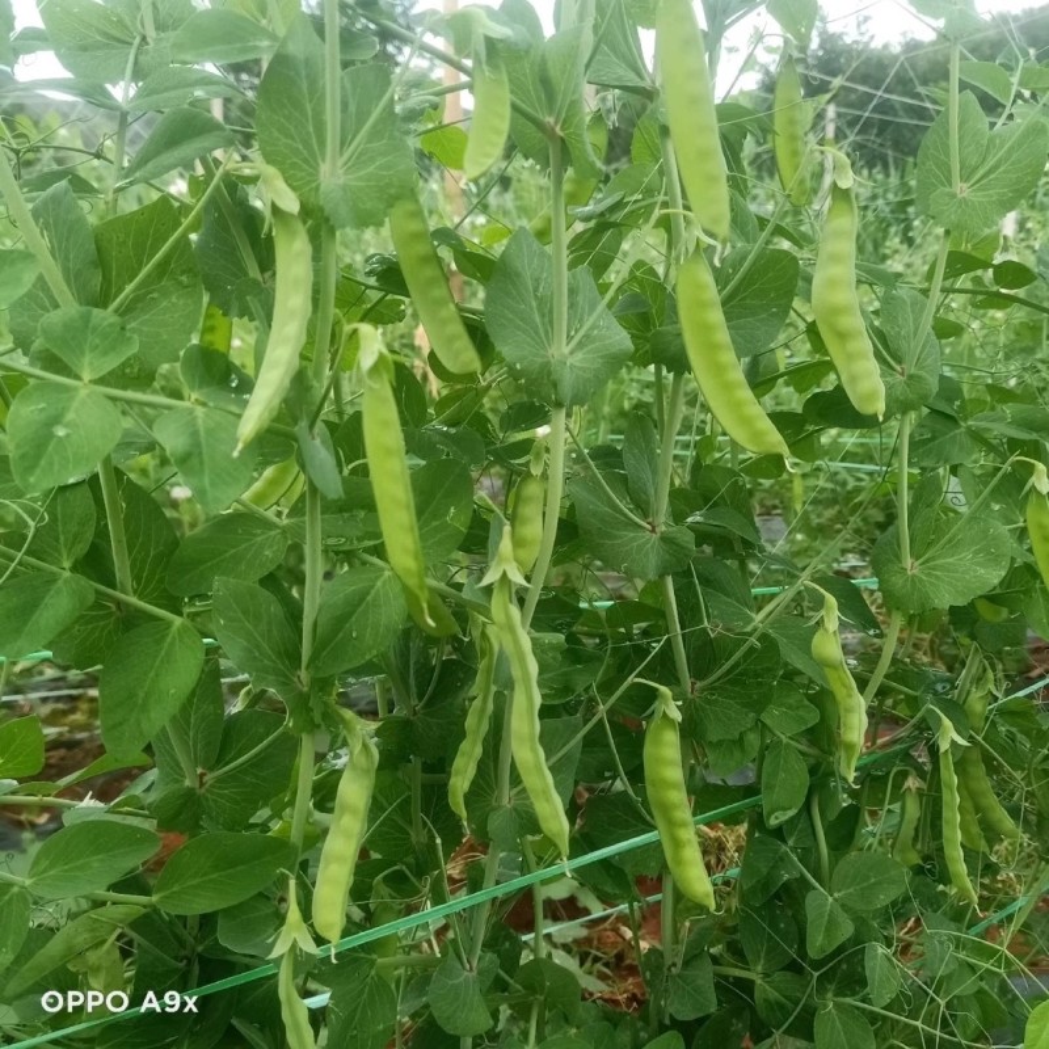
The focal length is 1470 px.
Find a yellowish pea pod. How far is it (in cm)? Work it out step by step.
Location: (843, 306)
Opposite edges: (833, 185), (864, 413)
Span in the image = sqrt((864 - 833)^2 + (413 - 185)^2) = 230 px
Real span ≈ 7.1 cm
Depth = focal length * real span / span in the image = 1470 * 7.1 / 230 = 45.4 cm
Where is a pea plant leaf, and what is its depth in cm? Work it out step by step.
Location: (306, 134)
Opposite edges: (282, 39), (384, 218)
Span in the image = sqrt((384 - 282)^2 + (218 - 39)^2) = 206 px
Real span ≈ 5.6 cm
Depth = focal length * real span / span in the image = 1470 * 5.6 / 206 = 40.0 cm
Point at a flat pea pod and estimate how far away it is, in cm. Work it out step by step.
Location: (395, 485)
Opposite edges: (369, 354), (421, 624)
Span in the image = sqrt((421 - 369)^2 + (624 - 354)^2) = 275 px
Real span ≈ 7.3 cm
Depth = focal length * real span / span in the image = 1470 * 7.3 / 275 = 39.0 cm
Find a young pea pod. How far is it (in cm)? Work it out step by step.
Location: (526, 713)
Opposite edges: (500, 572), (563, 855)
Span in the image = sqrt((563 - 500)^2 + (855 - 572)^2) = 290 px
Real span ≈ 8.5 cm
Depth = focal length * real span / span in the image = 1470 * 8.5 / 290 = 43.1 cm
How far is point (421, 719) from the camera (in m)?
0.492
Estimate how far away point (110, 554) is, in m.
0.452
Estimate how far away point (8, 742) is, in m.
0.496
